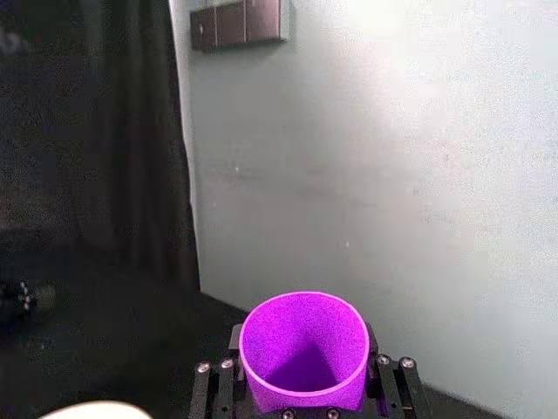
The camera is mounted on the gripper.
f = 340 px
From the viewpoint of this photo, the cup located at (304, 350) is 16.0 cm away.
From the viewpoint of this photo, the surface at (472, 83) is 56.1 cm away.
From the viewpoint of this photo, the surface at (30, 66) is 69.4 cm away.
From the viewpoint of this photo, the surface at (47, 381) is 43.9 cm away.
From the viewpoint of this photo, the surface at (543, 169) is 54.1 cm away.
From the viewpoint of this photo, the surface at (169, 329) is 52.0 cm away.
